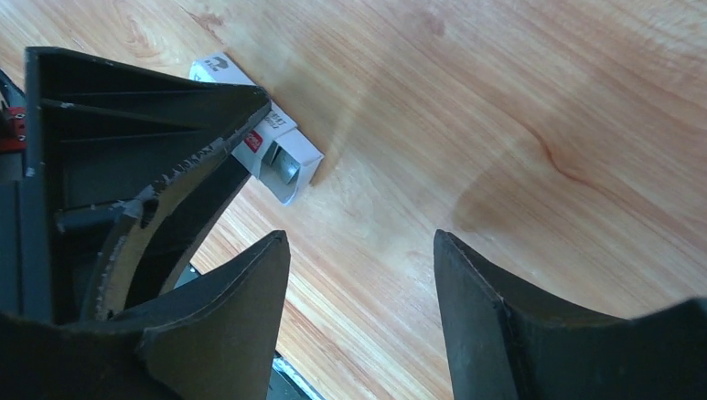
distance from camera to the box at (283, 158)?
approximately 171 millimetres

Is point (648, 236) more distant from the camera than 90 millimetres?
yes

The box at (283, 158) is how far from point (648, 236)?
approximately 134 millimetres

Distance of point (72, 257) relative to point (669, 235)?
approximately 164 millimetres

